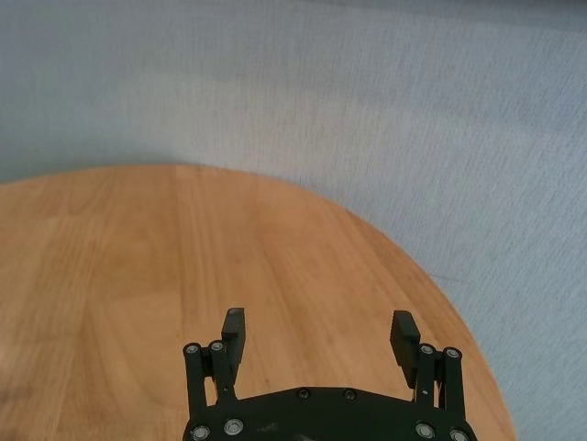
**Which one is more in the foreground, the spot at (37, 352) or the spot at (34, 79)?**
The spot at (37, 352).

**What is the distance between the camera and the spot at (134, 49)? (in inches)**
Around 17.1 in.

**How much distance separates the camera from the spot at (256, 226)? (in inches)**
Around 15.7 in.

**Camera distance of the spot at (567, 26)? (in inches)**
Around 13.1 in.

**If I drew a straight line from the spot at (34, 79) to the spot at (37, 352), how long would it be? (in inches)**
Around 15.9 in.

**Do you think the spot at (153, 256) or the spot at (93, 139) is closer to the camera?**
The spot at (153, 256).

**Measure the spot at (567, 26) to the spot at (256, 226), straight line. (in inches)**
Around 14.0 in.

